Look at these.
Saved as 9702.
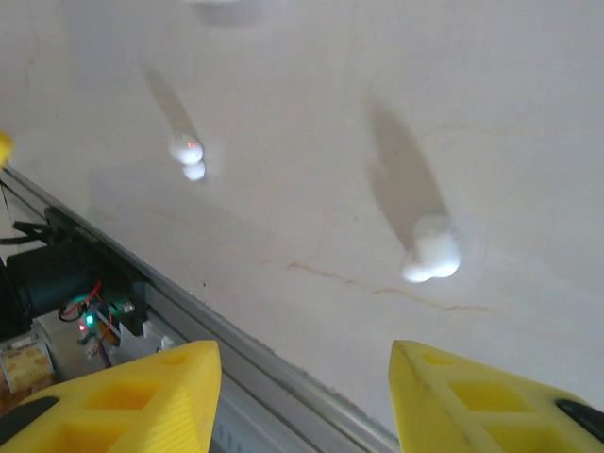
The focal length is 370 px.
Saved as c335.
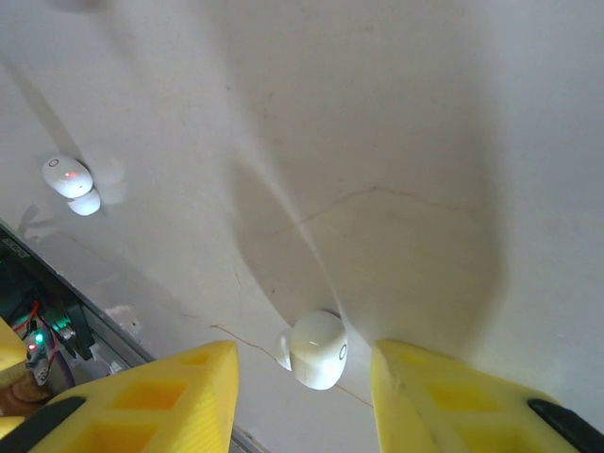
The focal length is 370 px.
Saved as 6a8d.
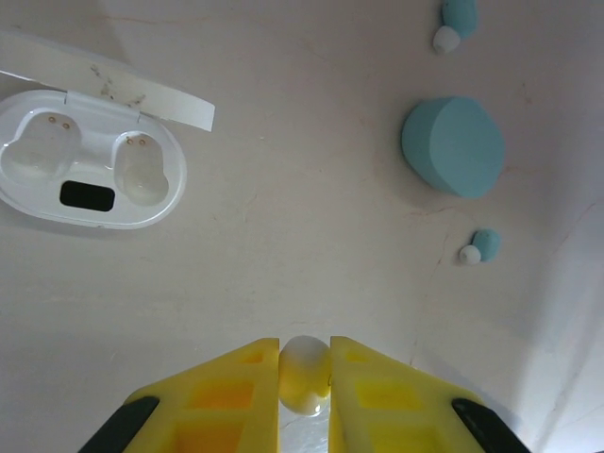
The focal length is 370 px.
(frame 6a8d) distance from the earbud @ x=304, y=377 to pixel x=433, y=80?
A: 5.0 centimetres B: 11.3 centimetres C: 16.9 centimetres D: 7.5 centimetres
C
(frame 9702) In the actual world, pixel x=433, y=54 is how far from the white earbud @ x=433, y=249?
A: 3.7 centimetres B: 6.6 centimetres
B
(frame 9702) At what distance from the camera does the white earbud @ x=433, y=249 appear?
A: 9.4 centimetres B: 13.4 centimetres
B
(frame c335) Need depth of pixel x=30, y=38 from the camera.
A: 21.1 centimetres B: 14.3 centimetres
B
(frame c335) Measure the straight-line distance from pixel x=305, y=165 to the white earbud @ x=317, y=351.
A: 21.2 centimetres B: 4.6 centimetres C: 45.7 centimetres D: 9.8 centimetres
B
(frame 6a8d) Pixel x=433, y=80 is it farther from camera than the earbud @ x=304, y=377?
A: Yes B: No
A
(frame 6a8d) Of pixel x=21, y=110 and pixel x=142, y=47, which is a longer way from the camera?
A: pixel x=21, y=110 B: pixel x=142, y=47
B
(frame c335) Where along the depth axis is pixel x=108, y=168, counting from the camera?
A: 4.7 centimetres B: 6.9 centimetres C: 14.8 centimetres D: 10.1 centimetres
C
